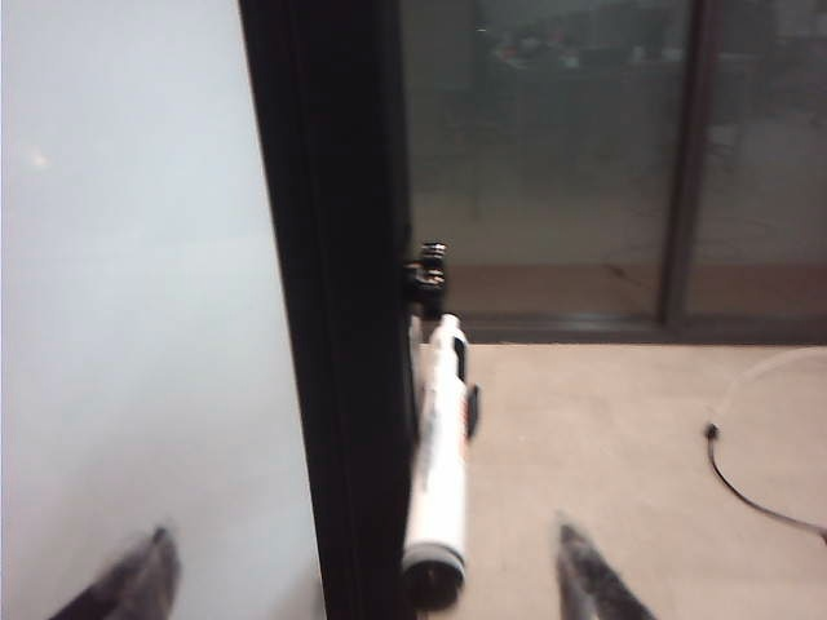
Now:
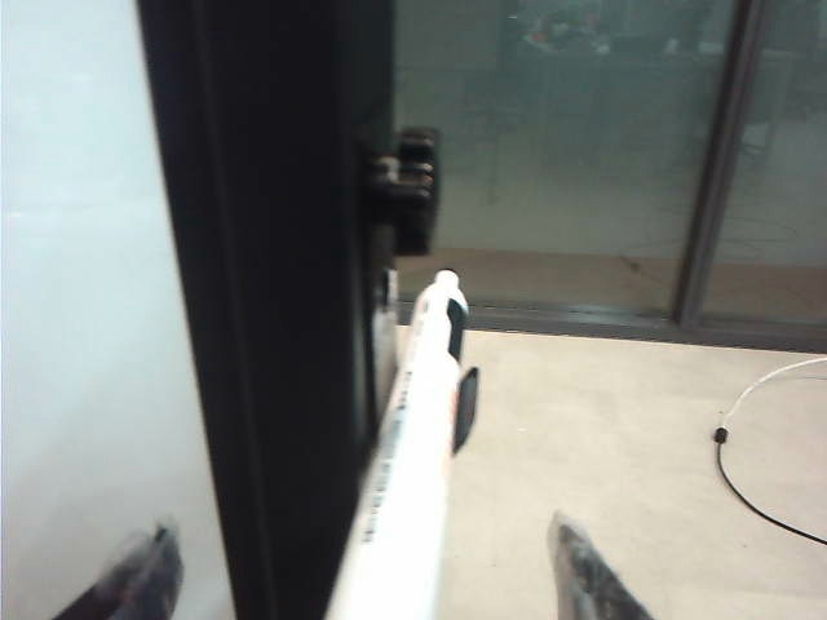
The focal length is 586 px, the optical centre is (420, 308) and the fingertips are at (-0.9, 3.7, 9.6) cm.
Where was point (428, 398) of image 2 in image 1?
[448, 408]
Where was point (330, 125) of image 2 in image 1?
[386, 257]
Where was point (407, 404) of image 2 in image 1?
[435, 413]
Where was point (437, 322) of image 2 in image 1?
[448, 355]
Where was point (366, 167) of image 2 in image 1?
[403, 271]
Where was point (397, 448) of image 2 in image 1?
[432, 441]
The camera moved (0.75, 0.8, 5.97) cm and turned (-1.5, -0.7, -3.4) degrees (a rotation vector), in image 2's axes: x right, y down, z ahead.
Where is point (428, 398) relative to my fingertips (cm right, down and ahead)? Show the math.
Match in image 1: (448, 408)
Lens distortion: small
Without the rotation = (448, 408) rotated by (1.5, 0.7, 3.4) degrees = (450, 394)
Parallax in x = 450 - 428 = 22 px
Pixels from centre = 450 - 420 = 30 px
Depth = (focal length * move right - pixels from centre * move ahead) / parallax = (586 * 0.75 - 30 * 5.97) / 22 = (439.5 - 179.1) / 22 = 260.4 / 22 = 11.8 cm
Right of the camera = (x - centre x) * depth / focal length = (428 - 420) * 11.8 / 586 = 0.2 cm
Down from the camera = (y - centre y) * depth / focal length = (398 - 308) * 11.8 / 586 = 1.8 cm
From the fingertips = (right, down, depth) - fingertips = (0.2, 1.8, 11.8) - (-0.9, 3.7, 9.6) = (1.1, -1.9, 2.2) cm
Between the fingers? no
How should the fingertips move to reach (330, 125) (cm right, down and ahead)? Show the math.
Match in image 1: (386, 257)
Lens distortion: small
Without the rotation = (386, 257) rotated by (1.5, 0.7, 3.4) degrees = (397, 240)
Parallax in y = 240 - 125 = 115 px
Pixels from centre = 240 - 308 = -68 px
Depth = (focal length * move down - pixels from centre * move ahead) / parallax = (586 * 0.8 - (-68) * 5.97) / 115 = (468.8 - (-405.96)) / 115 = 874.76 / 115 = 7.6 cm
Right of the camera = (x - centre x) * depth / focal length = (330 - 420) * 7.6 / 586 = -1.2 cm
Down from the camera = (y - centre y) * depth / focal length = (125 - 308) * 7.6 / 586 = -2.4 cm
From the fingertips = (right, down, depth) - fingertips = (-1.2, -2.4, 7.6) - (-0.9, 3.7, 9.6) = (-0.3, -6.1, -2.0) cm
Between the fingers? no
